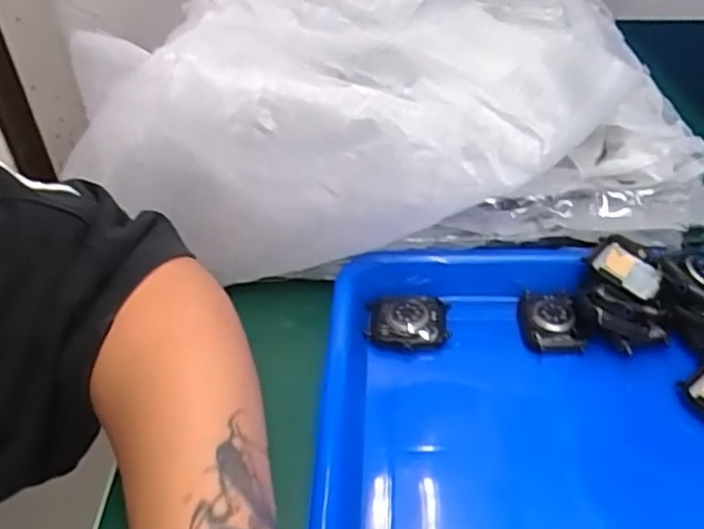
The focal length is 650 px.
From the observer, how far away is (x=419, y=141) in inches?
13.67

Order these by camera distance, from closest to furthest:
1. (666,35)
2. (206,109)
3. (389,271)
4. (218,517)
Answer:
(218,517) < (206,109) < (389,271) < (666,35)

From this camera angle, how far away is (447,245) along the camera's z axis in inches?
15.73

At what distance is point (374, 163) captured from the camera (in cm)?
35.3

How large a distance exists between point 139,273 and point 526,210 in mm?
220

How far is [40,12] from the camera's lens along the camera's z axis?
146.7cm

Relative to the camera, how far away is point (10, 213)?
0.901 ft

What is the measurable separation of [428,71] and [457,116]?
0.113ft

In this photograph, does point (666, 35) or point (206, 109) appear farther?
point (666, 35)

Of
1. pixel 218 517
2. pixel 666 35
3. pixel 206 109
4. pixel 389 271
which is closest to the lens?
pixel 218 517

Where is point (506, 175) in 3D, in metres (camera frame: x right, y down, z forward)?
(0.082, -0.048, 0.339)

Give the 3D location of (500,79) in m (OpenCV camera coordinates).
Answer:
(0.084, -0.104, 0.354)

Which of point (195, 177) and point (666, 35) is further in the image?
point (666, 35)

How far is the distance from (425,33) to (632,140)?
0.140m

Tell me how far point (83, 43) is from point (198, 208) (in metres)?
0.109

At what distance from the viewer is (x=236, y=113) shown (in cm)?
35.1

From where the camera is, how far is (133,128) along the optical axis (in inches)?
14.11

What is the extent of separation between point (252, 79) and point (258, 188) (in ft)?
0.199

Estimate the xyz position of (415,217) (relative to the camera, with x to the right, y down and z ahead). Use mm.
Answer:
(35, -26, 357)

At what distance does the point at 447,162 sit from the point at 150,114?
0.164 m

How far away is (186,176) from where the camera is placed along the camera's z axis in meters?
0.367

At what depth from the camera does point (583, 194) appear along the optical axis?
0.378 meters

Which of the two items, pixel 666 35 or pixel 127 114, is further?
pixel 666 35
